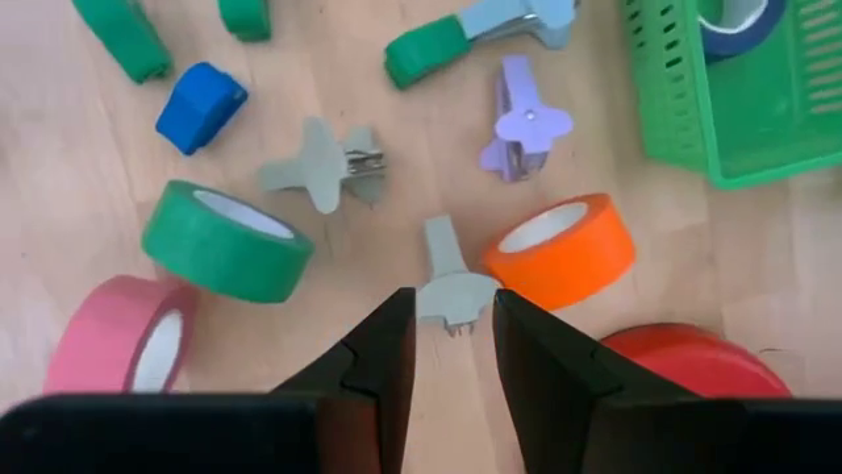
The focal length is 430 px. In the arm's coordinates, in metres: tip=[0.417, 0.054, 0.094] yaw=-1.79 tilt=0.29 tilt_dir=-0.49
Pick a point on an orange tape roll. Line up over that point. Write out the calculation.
Orange tape roll: at (561, 250)
Spot straight below the gripper: (429, 264)
Gap right in the picture ≈ 0.048 m
Gap up in the picture ≈ 0.010 m
Picture right, in the arm's axes = (cos(yaw), sin(yaw)) = (cos(-1.79), sin(-1.79)) = (-0.217, -0.976)
Picture up, in the arm's axes = (-sin(yaw), cos(yaw)) = (0.976, -0.217)
Move = gap right × picture right + gap up × picture up = 0.048 × (-0.217, -0.976) + 0.010 × (0.976, -0.217) = (-0.001, -0.049) m
New position = tip + move = (0.417, 0.054) + (-0.001, -0.049) = (0.416, 0.005) m
Distance to move = √((-0.001)² + (-0.049)²) = 0.049 m
Lined up before moving (within 0.02 m)? 0.049 ≥ 0.02, so no
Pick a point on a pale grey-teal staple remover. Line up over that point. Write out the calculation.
Pale grey-teal staple remover: at (451, 285)
Spot straight below the gripper: (429, 264)
Gap right in the picture ≈ 0.009 m
Gap up in the picture ≈ -0.007 m
Picture right, in the arm's axes = (cos(yaw), sin(yaw)) = (cos(-1.79), sin(-1.79)) = (-0.217, -0.976)
Picture up, in the arm's axes = (-sin(yaw), cos(yaw)) = (0.976, -0.217)
Move = gap right × picture right + gap up × picture up = 0.009 × (-0.217, -0.976) + (-0.007) × (0.976, -0.217) = (-0.009, -0.007) m
New position = tip + move = (0.417, 0.054) + (-0.009, -0.007) = (0.408, 0.047) m
Distance to move = √((-0.009)² + (-0.007)²) = 0.011 m
Lined up before moving (within 0.02 m)? 0.011 < 0.02, so yes
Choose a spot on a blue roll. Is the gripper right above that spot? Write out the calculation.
Blue roll: at (733, 30)
Spot straight below the gripper: (429, 264)
Gap right in the picture ≈ 0.143 m
Gap up in the picture ≈ 0.108 m
Picture right, in the arm's axes = (cos(yaw), sin(yaw)) = (cos(-1.79), sin(-1.79)) = (-0.217, -0.976)
Picture up, in the arm's axes = (-sin(yaw), cos(yaw)) = (0.976, -0.217)
Move = gap right × picture right + gap up × picture up = 0.143 × (-0.217, -0.976) + 0.108 × (0.976, -0.217) = (0.074, -0.163) m
New position = tip + move = (0.417, 0.054) + (0.074, -0.163) = (0.491, -0.109) m
Distance to move = √(0.074² + (-0.163)²) = 0.179 m
Lined up (within 0.02 m)? 0.179 ≥ 0.02, so no
